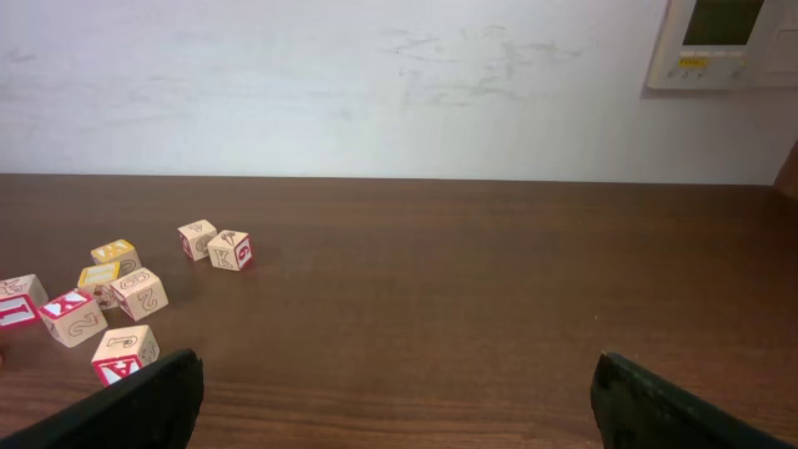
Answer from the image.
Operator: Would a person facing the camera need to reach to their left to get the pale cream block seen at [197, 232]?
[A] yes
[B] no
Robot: B
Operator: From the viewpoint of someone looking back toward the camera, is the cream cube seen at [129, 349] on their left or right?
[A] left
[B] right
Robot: B
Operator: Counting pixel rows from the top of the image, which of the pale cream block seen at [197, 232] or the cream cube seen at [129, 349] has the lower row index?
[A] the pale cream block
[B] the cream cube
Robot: A
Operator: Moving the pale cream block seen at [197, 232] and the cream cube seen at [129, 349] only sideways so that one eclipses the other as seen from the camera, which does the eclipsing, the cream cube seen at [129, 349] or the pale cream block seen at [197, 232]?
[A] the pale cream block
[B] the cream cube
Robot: B
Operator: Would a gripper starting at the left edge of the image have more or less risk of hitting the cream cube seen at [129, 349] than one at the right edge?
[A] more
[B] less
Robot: A
